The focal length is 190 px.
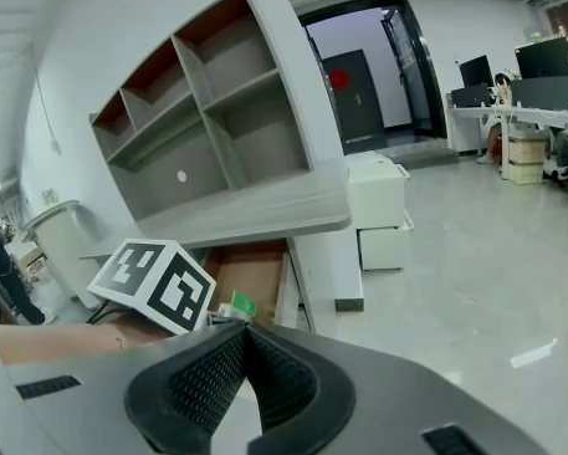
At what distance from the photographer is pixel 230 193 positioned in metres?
0.577

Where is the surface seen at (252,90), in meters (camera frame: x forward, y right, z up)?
(0.454, -0.075, 0.388)

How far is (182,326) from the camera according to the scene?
0.415 ft

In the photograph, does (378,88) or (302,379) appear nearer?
(302,379)

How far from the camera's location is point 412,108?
2817 mm

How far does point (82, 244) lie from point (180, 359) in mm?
1629

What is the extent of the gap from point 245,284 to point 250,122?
1.677ft

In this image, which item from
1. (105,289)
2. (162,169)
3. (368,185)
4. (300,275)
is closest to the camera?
(105,289)

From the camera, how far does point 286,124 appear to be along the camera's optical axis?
55.6 cm

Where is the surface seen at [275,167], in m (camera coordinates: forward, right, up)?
(0.631, -0.027, 0.208)

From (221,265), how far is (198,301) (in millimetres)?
275

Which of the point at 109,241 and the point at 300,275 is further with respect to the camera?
the point at 109,241

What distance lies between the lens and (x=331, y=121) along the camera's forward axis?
1.746 ft

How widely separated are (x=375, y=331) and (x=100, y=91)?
5.843 feet

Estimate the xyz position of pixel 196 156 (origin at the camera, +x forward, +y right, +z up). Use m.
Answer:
(0.664, -0.339, 0.288)

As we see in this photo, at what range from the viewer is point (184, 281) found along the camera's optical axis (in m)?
0.145

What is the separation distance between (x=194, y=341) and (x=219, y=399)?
3.4 cm

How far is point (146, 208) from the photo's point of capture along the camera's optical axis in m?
0.806

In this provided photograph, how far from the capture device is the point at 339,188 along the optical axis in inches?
12.05

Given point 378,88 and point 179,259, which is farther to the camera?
point 378,88

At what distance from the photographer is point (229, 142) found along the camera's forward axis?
585mm

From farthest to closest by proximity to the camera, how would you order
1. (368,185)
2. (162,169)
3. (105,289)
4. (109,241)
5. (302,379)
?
(368,185) > (162,169) > (109,241) > (105,289) > (302,379)

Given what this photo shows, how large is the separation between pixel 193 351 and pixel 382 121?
531.8 cm
